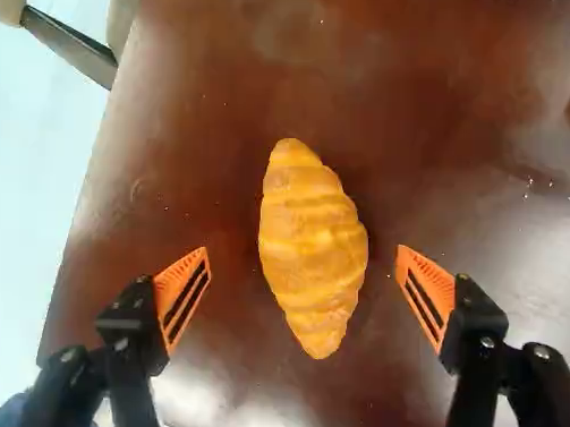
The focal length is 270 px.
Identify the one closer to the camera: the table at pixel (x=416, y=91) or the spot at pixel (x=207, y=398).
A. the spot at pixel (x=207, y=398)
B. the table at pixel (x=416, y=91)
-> B. the table at pixel (x=416, y=91)
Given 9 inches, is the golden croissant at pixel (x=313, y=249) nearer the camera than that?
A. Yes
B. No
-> A. Yes
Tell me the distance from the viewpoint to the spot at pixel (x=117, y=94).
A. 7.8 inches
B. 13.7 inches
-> A. 7.8 inches
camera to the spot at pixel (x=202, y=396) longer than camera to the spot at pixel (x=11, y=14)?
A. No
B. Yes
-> A. No
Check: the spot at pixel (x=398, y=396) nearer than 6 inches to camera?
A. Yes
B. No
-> B. No
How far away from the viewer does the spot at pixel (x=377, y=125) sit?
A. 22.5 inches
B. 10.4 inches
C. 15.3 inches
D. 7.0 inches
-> D. 7.0 inches
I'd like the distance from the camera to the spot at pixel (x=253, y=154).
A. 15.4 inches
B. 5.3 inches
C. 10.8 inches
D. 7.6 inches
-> D. 7.6 inches
